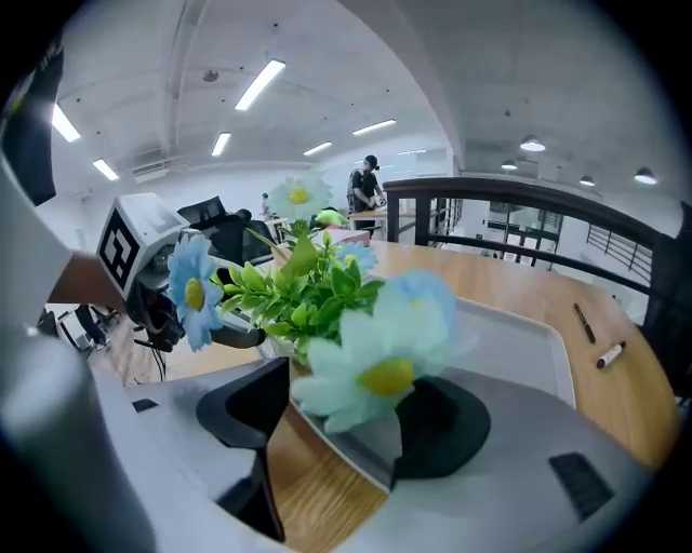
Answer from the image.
> I'd like the distance from the camera to the point at x=245, y=253. A rough figure will do.
1.1 m.
> I'd like the distance from the camera to the point at x=427, y=268. A rough figure will do.
0.4 m.
> I'd like the distance from the camera to the point at x=260, y=149. A rough figure will do.
4.4 m.
> I'd like the distance from the camera to the point at x=243, y=185. A rough figure will do.
4.5 m.
